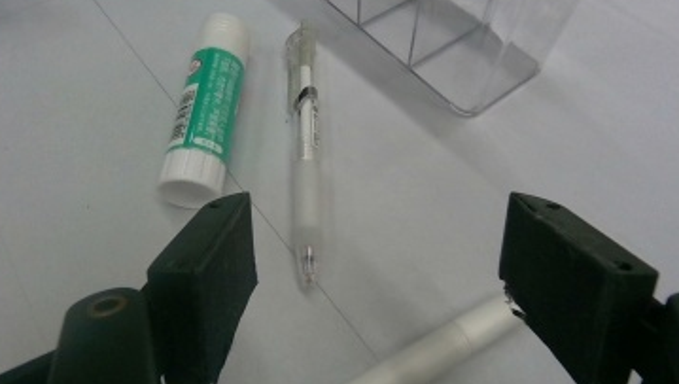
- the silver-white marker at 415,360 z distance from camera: 135 mm
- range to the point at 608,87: 208 mm
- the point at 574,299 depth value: 76 mm
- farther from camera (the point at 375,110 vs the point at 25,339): The point at 375,110
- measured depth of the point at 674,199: 176 mm
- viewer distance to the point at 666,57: 218 mm
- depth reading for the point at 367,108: 203 mm
